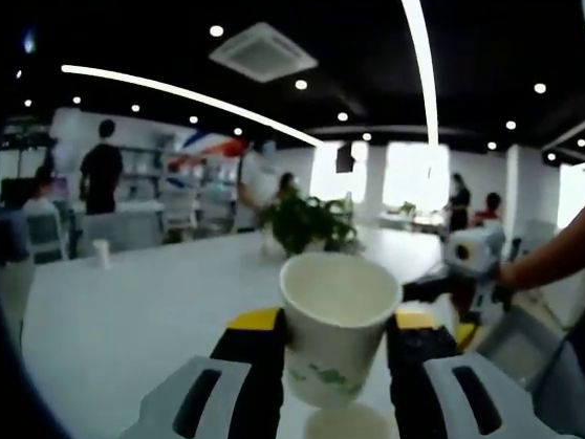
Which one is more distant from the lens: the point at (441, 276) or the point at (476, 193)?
point at (476, 193)
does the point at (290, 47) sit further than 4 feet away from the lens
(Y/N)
Y
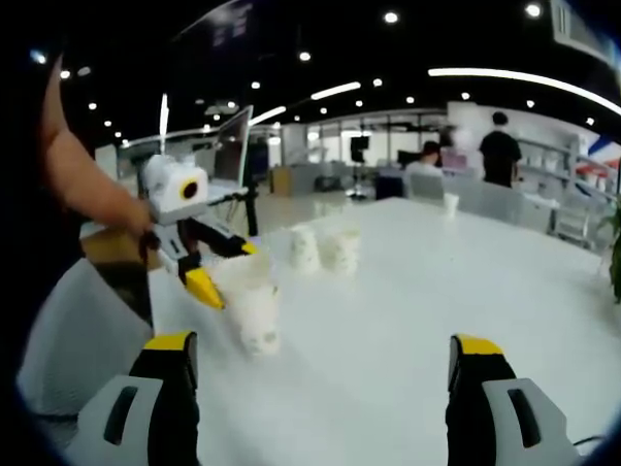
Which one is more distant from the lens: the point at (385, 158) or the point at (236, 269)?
point at (385, 158)
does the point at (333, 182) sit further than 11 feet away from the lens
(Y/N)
Y
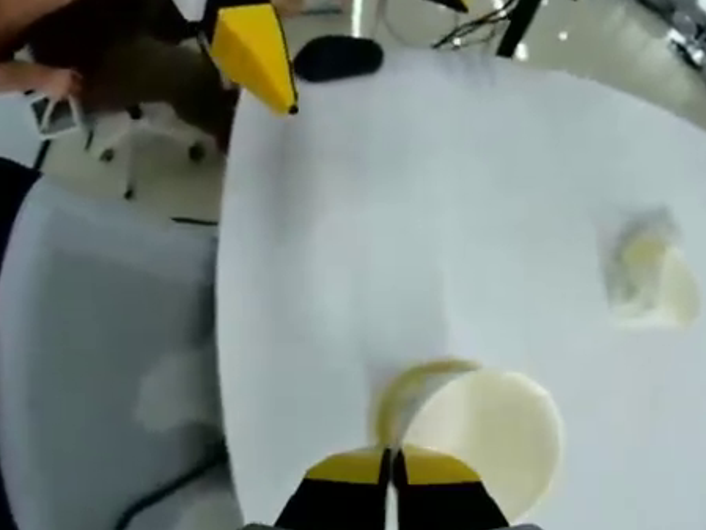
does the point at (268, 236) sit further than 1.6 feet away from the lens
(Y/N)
N
